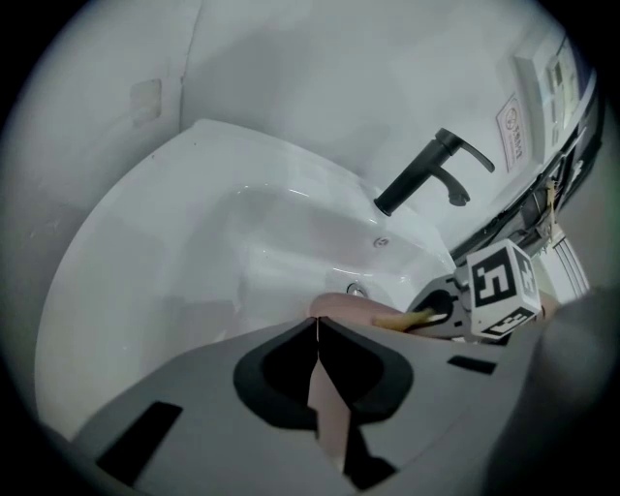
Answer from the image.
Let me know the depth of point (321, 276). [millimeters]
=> Roughly 252 mm from the viewpoint.
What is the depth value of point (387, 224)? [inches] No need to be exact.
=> Estimated at 10 in.
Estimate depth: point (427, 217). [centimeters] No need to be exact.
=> Roughly 36 cm from the viewpoint.
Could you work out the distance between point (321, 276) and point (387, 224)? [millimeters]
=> I get 152 mm.
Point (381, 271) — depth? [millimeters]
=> Its depth is about 315 mm.
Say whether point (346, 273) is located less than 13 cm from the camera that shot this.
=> No.
